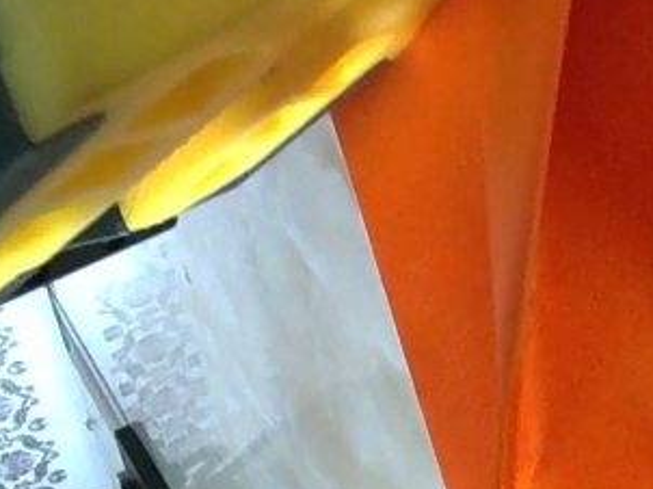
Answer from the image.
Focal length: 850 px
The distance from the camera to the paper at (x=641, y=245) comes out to 8.0 centimeters.
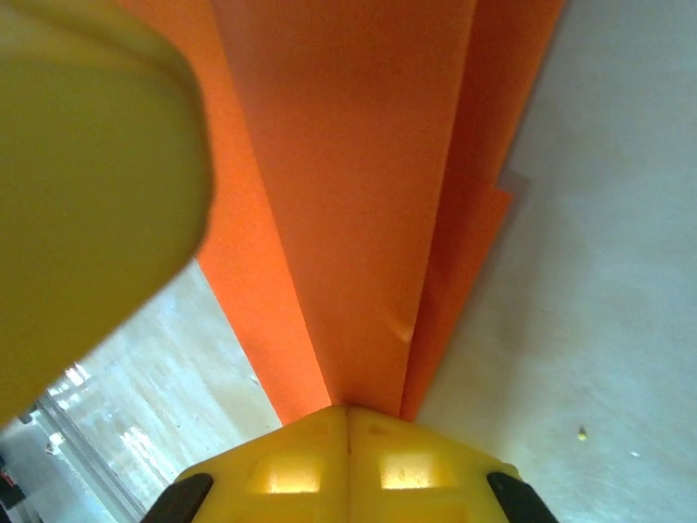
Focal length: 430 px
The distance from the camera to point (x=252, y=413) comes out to 12.0 centimeters.
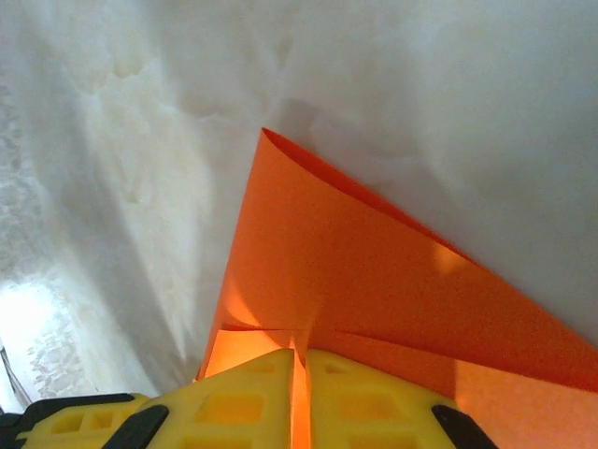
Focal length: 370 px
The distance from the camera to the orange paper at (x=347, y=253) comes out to 7.6 centimeters.
